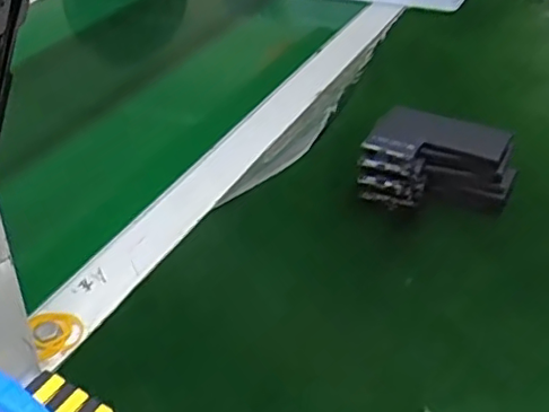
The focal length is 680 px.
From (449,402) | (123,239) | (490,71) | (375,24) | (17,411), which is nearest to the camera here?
(17,411)

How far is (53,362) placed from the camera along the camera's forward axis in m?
0.376

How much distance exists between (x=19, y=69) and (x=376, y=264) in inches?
33.64

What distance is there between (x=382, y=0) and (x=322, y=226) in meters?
0.458

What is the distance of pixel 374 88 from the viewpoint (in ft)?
2.009

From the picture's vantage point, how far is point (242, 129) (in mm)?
586

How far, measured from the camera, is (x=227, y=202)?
496 mm

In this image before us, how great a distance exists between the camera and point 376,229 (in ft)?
1.526

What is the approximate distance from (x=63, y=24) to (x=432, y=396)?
127.8 cm

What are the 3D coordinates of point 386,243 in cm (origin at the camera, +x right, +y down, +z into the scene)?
(7.3, 2.4, 45.6)

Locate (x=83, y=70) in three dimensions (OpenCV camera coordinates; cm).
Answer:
(-31.8, -22.5, 109.7)

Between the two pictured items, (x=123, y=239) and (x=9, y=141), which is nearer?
(x=123, y=239)

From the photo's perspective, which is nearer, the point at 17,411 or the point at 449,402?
the point at 17,411

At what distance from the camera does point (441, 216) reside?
0.473 metres

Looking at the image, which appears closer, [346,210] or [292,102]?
[346,210]

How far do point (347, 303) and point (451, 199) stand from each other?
0.395 ft

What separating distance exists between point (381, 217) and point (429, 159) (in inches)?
2.17

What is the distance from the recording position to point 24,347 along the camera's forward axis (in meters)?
0.348

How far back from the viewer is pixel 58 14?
140.8 cm

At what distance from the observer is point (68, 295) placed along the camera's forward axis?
421mm

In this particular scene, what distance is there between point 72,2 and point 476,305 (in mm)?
1217

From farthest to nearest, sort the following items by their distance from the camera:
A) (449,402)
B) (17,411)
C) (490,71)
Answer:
(490,71) > (449,402) > (17,411)

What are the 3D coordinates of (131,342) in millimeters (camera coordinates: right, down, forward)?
(-81, 78, 385)
